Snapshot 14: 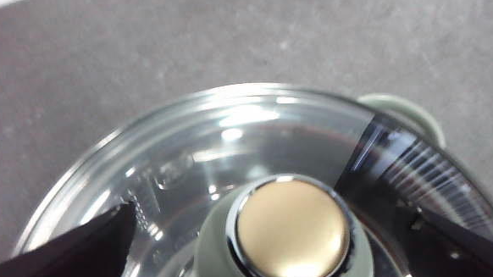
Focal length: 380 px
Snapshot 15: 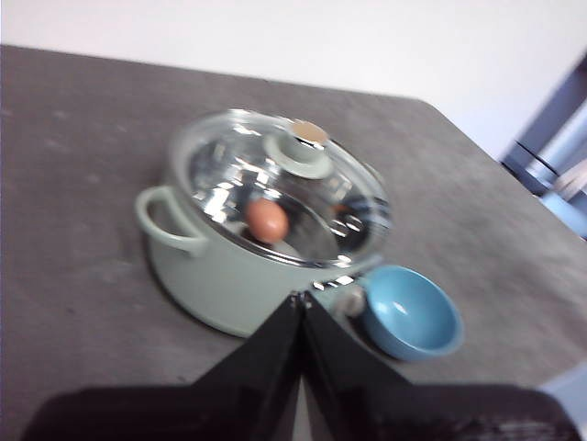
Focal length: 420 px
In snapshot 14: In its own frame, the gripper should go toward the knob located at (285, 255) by 0.7 cm to the right and 1.3 cm down.
